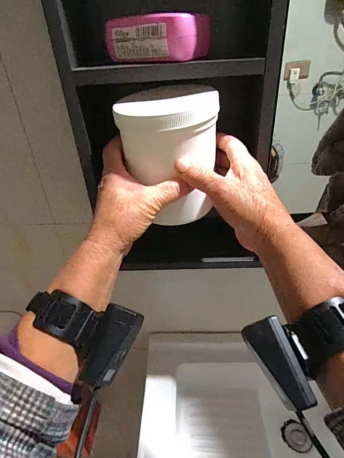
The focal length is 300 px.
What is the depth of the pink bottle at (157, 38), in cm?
33.1
